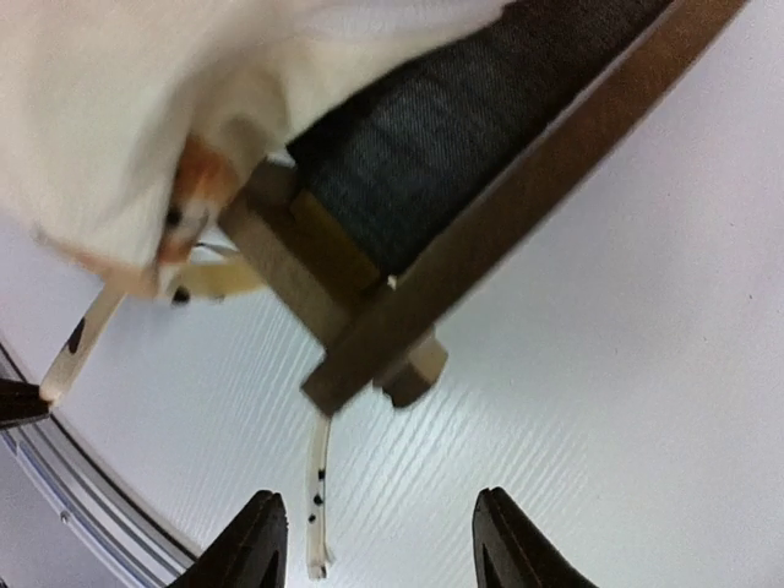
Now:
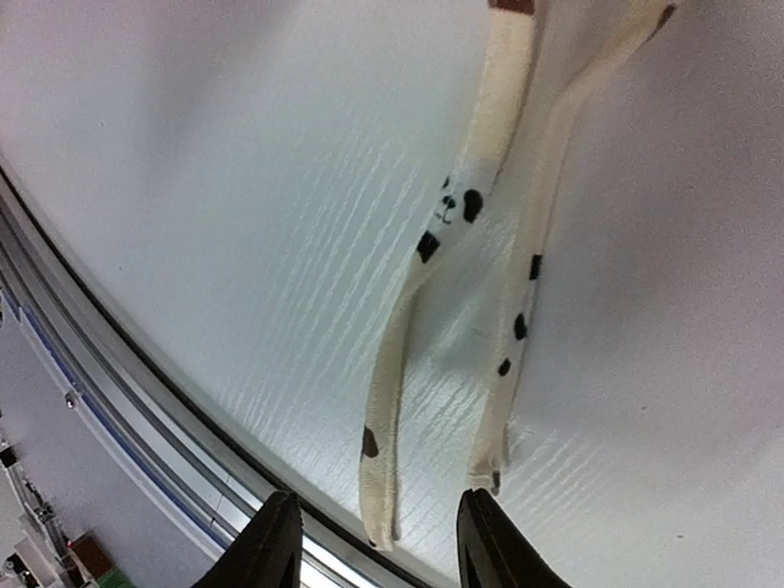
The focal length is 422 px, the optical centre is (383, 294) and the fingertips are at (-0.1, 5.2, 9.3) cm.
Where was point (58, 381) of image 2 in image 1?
[54, 505]
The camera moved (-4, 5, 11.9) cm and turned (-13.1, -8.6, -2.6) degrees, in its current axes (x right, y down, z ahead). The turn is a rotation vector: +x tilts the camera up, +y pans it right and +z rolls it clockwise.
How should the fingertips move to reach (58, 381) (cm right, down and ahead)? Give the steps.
In image 1: (54, 505)
Lens distortion: too large to triangulate
Depth by eye: about 21.9 cm
Right of the camera: about -21.7 cm
Down from the camera: about 5.8 cm
Offset = (right, down, depth) - fingertips = (-21.7, 5.8, 21.9) - (-0.1, 5.2, 9.3) = (-21.6, 0.6, 12.6) cm
Would closing now pinch that exact spot? no
